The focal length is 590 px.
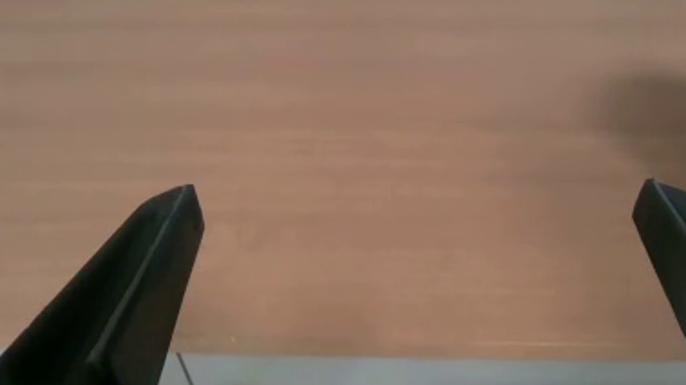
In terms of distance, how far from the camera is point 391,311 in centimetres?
37.8

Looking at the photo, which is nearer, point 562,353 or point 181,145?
point 562,353

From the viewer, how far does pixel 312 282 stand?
40.0cm

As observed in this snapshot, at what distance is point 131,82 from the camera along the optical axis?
2.064 ft

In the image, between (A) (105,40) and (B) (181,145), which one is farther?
(A) (105,40)

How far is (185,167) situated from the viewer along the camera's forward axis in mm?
508

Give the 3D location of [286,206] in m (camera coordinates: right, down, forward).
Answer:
(-0.043, 0.011, 0.462)

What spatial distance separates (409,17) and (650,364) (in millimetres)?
507

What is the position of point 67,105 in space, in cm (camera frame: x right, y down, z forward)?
(-27.1, -8.6, 60.1)

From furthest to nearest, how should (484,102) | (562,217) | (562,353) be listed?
(484,102), (562,217), (562,353)

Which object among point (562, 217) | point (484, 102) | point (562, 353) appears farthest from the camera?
point (484, 102)

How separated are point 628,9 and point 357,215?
1.635ft

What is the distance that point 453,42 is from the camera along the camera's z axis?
2.178ft

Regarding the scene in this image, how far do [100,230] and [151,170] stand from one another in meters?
0.075

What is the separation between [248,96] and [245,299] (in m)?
0.262

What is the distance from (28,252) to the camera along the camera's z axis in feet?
1.455

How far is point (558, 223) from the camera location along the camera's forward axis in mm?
429

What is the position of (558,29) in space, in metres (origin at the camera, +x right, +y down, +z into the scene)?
(0.252, -0.190, 0.678)

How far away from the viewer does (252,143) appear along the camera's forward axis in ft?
1.743

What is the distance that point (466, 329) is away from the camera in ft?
1.189

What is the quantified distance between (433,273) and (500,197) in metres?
0.098

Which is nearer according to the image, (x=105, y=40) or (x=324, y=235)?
(x=324, y=235)

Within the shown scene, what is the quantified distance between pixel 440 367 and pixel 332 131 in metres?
0.253
